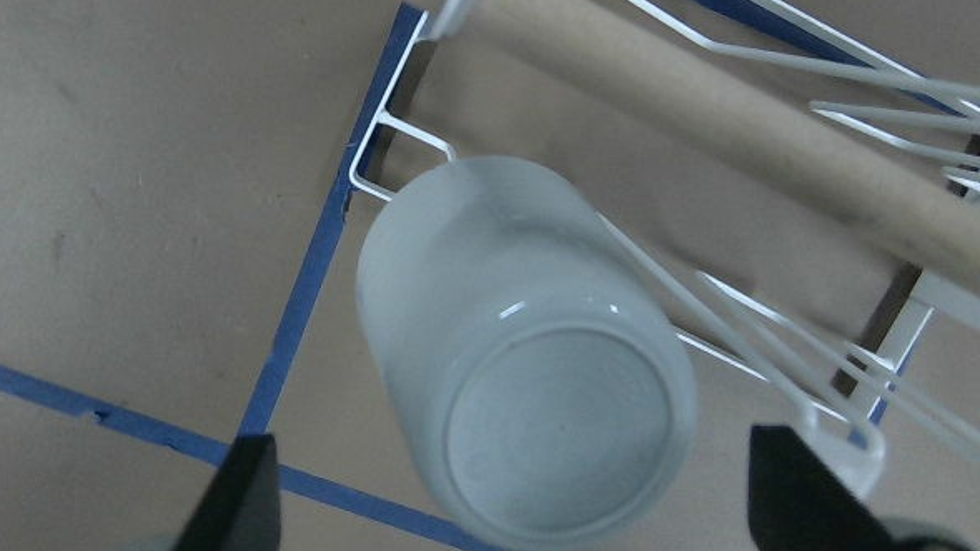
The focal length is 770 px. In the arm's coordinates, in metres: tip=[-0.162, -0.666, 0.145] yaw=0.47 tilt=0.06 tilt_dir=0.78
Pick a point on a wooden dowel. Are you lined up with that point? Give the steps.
Wooden dowel: pixel (664, 85)
Where the gripper would land: (509, 452)
Error right in the image ≈ 0.020 m
Error up in the image ≈ 0.074 m
Image right, in the arm's axes = (cos(yaw), sin(yaw)) = (cos(0.47), sin(0.47)) = (0.892, 0.453)
Image up, in the arm's axes = (-sin(yaw), cos(yaw)) = (-0.453, 0.892)
Move = error right * image right + error up * image up = 0.020 * (0.892, 0.453) + 0.074 * (-0.453, 0.892) = (-0.016, 0.075) m
New position = tip + move = (-0.162, -0.666) + (-0.016, 0.075) = (-0.178, -0.591) m
Distance to move = sqrt((-0.016)^2 + 0.075^2) = 0.077 m
Lined up (within 0.02 m)? 0.077 >= 0.02, so no
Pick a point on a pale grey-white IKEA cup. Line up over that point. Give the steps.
Pale grey-white IKEA cup: pixel (524, 403)
Where the gripper would land: (509, 452)
Error right in the image ≈ 0.001 m
Error up in the image ≈ 0.017 m
Image right, in the arm's axes = (cos(yaw), sin(yaw)) = (cos(0.47), sin(0.47)) = (0.892, 0.453)
Image up, in the arm's axes = (-sin(yaw), cos(yaw)) = (-0.453, 0.892)
Move = error right * image right + error up * image up = 0.001 * (0.892, 0.453) + 0.017 * (-0.453, 0.892) = (-0.007, 0.016) m
New position = tip + move = (-0.162, -0.666) + (-0.007, 0.016) = (-0.169, -0.650) m
Distance to move = sqrt((-0.007)^2 + 0.016^2) = 0.017 m
Lined up already (within 0.02 m)? 0.017 < 0.02, so yes
